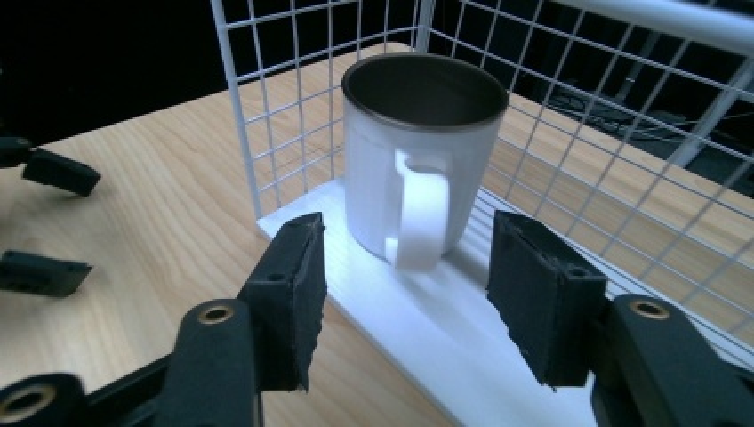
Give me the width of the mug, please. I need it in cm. 7.5 centimetres
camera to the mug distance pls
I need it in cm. 24.5 centimetres
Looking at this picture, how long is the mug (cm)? 12.6 centimetres
